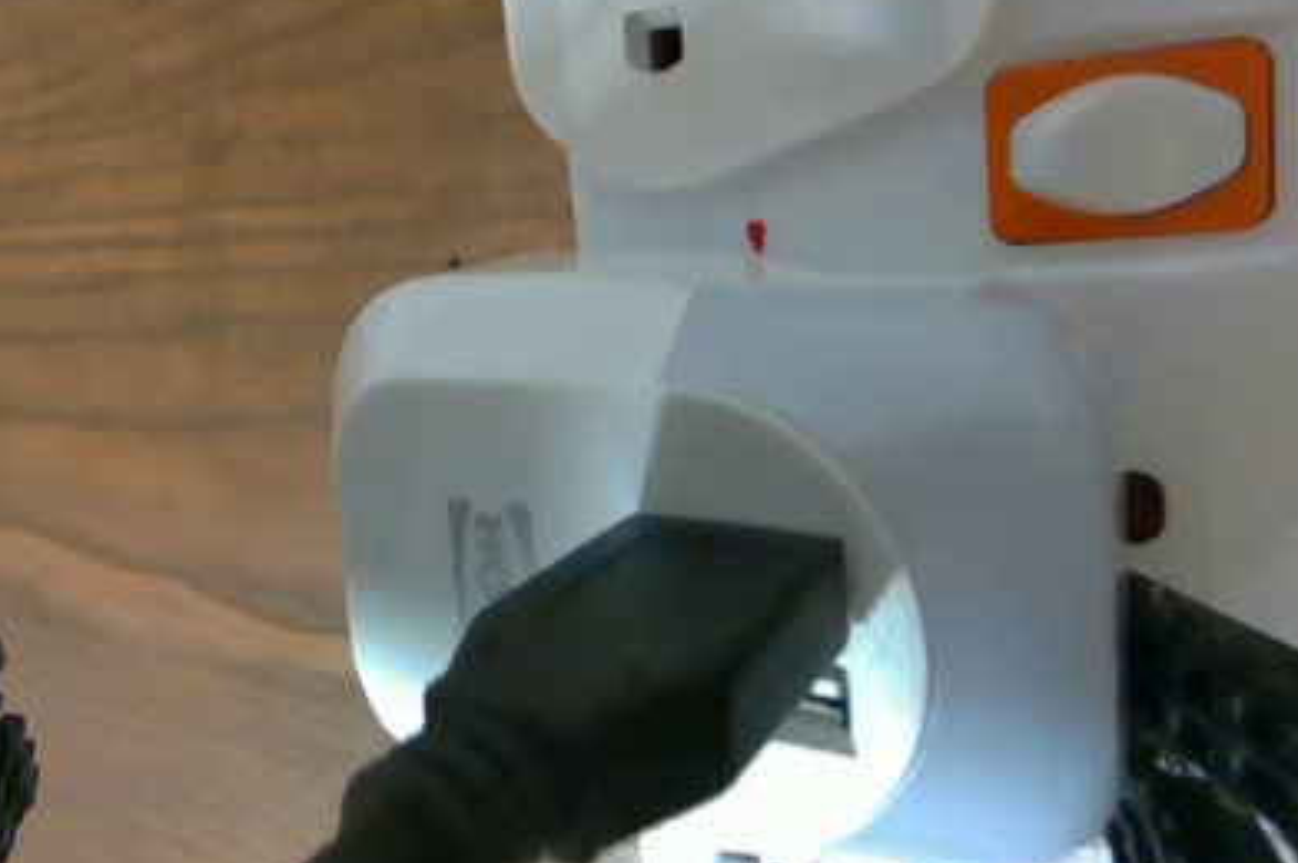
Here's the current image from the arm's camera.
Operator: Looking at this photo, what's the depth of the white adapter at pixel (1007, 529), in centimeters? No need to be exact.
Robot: The camera is 7 centimeters from the white adapter at pixel (1007, 529).
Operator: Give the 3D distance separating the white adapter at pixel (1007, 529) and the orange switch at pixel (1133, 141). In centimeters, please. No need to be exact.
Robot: Roughly 4 centimeters.
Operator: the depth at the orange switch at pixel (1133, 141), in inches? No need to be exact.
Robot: Roughly 3 inches from the viewpoint.
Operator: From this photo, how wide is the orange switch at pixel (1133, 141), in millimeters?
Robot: 15 millimeters or so.
